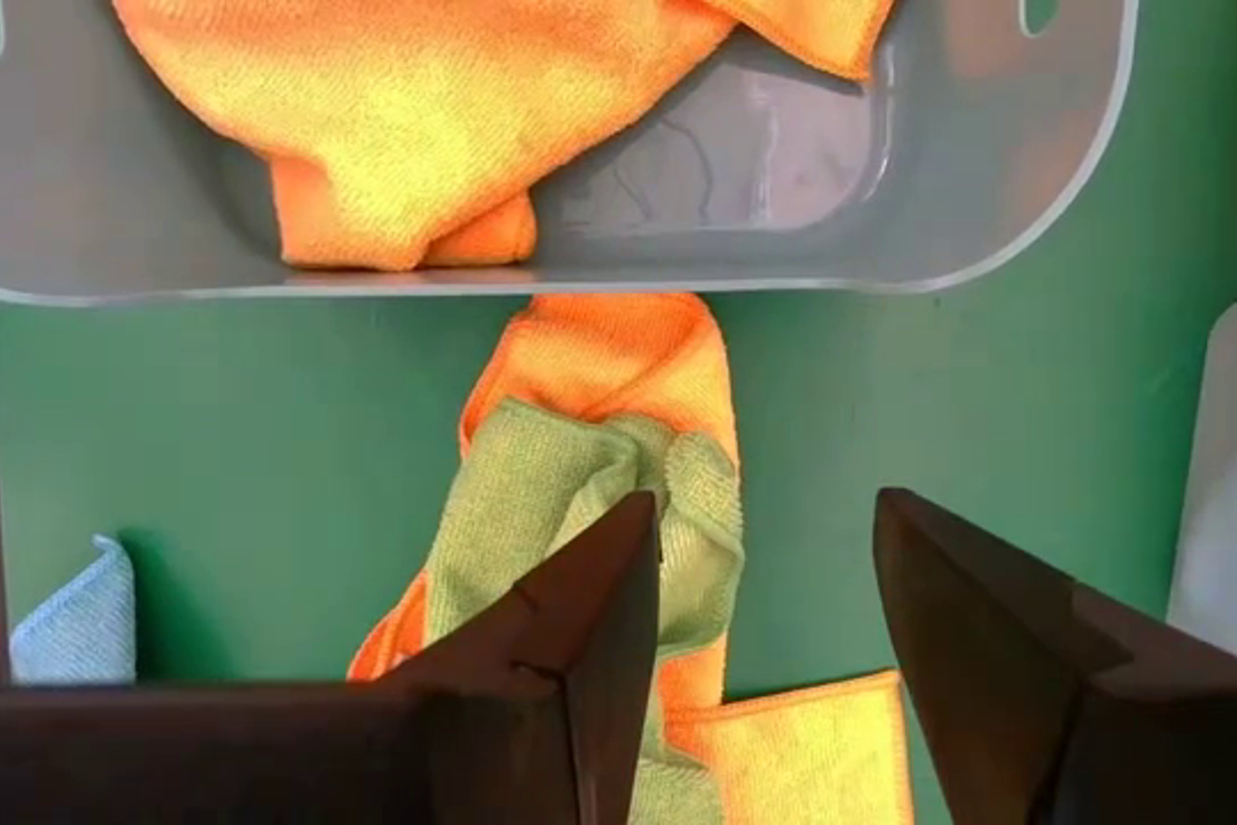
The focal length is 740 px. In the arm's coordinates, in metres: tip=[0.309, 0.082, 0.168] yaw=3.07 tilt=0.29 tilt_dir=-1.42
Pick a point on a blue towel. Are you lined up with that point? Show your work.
Blue towel: at (76, 633)
Going straight down, the gripper lands at: (749, 429)
Gap right in the picture ≈ -0.244 m
Gap up in the picture ≈ -0.074 m
Picture right, in the arm's axes = (cos(yaw), sin(yaw)) = (cos(3.07), sin(3.07)) = (-0.997, 0.072)
Picture up, in the arm's axes = (-sin(yaw), cos(yaw)) = (-0.072, -0.997)
Move = gap right × picture right + gap up × picture up = -0.244 × (-0.997, 0.072) + (-0.074) × (-0.072, -0.997) = (0.249, 0.056) m
New position = tip + move = (0.309, 0.082) + (0.249, 0.056) = (0.558, 0.138) m
Length of the move = √(0.249² + 0.056²) = 0.255 m
Lined up (within 0.02 m)? 0.255 ≥ 0.02, so no
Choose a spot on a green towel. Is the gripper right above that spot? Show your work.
Green towel: at (548, 468)
Going straight down, the gripper lands at: (749, 429)
Gap right in the picture ≈ -0.068 m
Gap up in the picture ≈ -0.010 m
Picture right, in the arm's axes = (cos(yaw), sin(yaw)) = (cos(3.07), sin(3.07)) = (-0.997, 0.072)
Picture up, in the arm's axes = (-sin(yaw), cos(yaw)) = (-0.072, -0.997)
Move = gap right × picture right + gap up × picture up = -0.068 × (-0.997, 0.072) + (-0.010) × (-0.072, -0.997) = (0.069, 0.005) m
New position = tip + move = (0.309, 0.082) + (0.069, 0.005) = (0.378, 0.087) m
Length of the move = √(0.069² + 0.005²) = 0.069 m
Lined up (within 0.02 m)? 0.069 ≥ 0.02, so no
